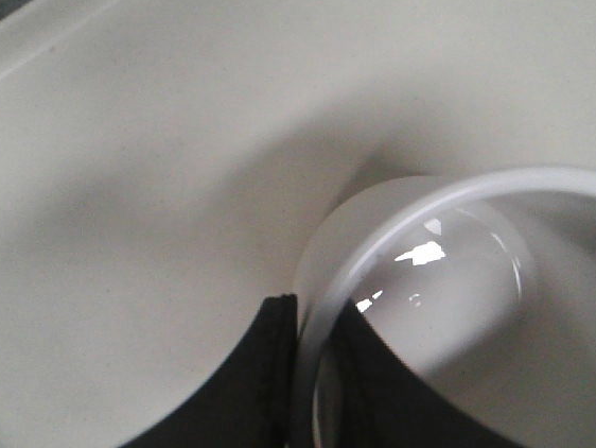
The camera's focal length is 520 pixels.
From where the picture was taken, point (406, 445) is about 7 cm away.
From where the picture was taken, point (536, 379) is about 17 cm away.
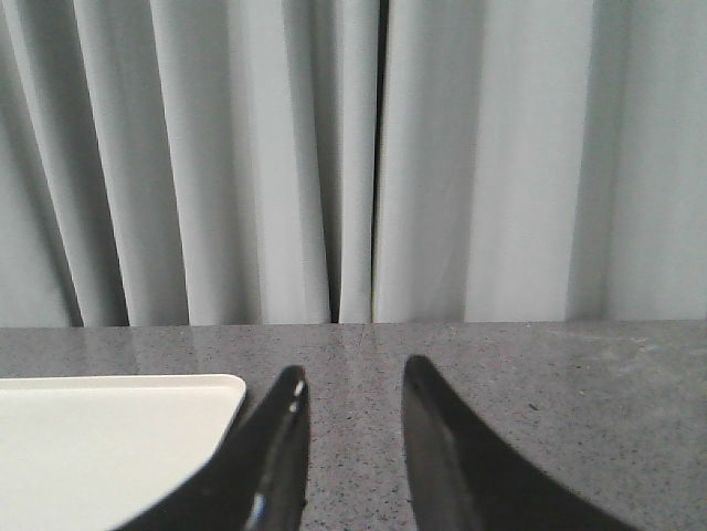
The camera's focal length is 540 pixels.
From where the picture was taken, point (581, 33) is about 57 cm away.
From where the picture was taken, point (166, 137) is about 68 cm away.
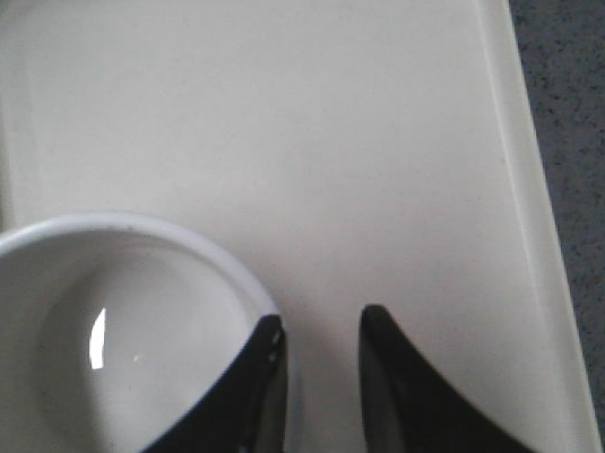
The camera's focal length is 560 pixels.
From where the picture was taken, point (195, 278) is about 22 cm away.
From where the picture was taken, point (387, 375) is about 9 cm away.
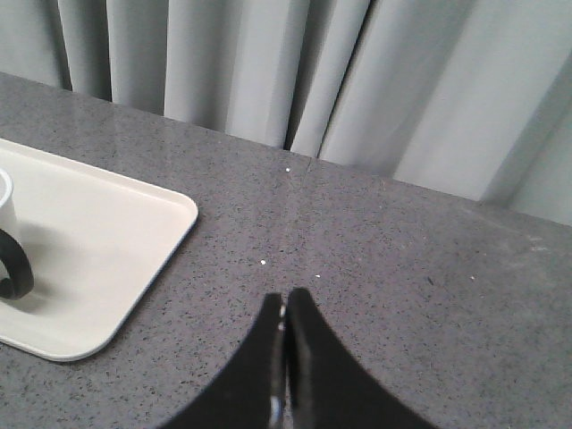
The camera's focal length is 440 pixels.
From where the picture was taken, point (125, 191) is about 50 cm away.
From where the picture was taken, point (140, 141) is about 59 cm away.
